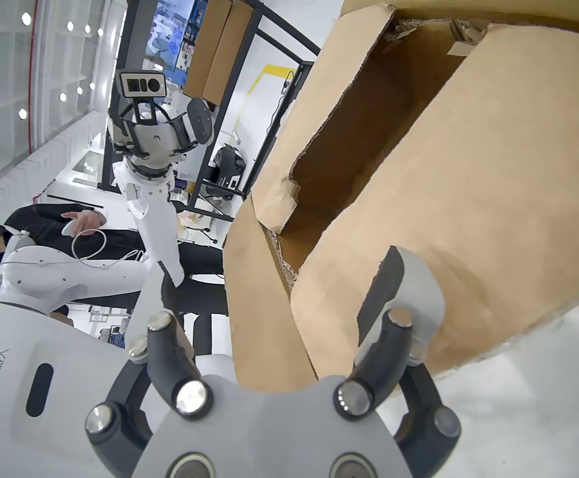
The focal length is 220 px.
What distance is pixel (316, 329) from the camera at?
That's 7 inches.
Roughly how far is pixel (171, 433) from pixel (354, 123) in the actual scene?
Best guess: 14 inches.
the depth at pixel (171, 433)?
Approximately 2 inches.
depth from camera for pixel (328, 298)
7 inches from the camera.
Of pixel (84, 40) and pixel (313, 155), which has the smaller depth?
Pixel (313, 155), by the look of it.
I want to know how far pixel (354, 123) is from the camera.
I'd say 12 inches.
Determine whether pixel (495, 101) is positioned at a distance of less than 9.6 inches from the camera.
Yep.
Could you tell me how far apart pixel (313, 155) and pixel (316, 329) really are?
Close to 9 inches.
